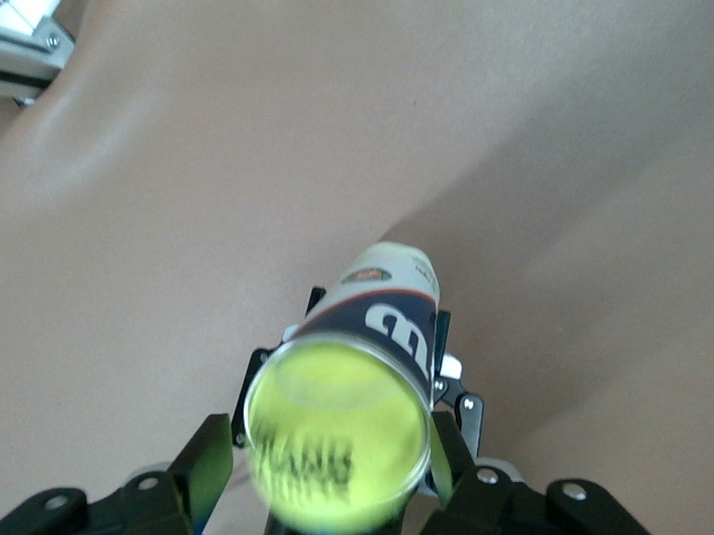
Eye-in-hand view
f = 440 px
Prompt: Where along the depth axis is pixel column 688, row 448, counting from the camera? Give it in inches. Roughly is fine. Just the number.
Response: 14

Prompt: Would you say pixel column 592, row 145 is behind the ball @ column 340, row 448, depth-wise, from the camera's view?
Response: Yes

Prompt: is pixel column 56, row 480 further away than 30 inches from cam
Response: No

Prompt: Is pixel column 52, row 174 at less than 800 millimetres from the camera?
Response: Yes

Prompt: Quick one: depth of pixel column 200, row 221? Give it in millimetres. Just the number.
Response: 378

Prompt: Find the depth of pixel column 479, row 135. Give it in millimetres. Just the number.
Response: 325

